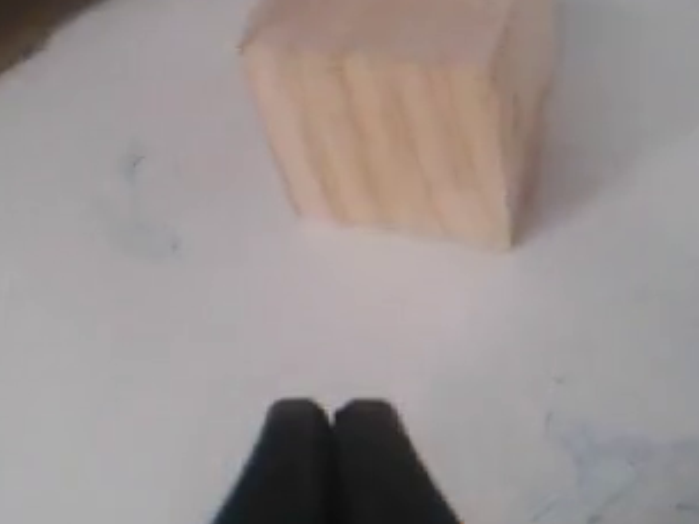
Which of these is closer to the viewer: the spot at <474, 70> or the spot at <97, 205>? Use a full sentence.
Depth-wise, of the spot at <474, 70> and the spot at <97, 205>, the nearer is the spot at <474, 70>.

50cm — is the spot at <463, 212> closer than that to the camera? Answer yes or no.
yes

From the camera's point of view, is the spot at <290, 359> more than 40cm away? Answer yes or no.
no

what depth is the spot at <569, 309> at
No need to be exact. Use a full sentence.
Seen from the camera, the spot at <569, 309> lies at a depth of 27cm.

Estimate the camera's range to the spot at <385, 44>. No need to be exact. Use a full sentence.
The camera is separated from the spot at <385, 44> by 25cm.

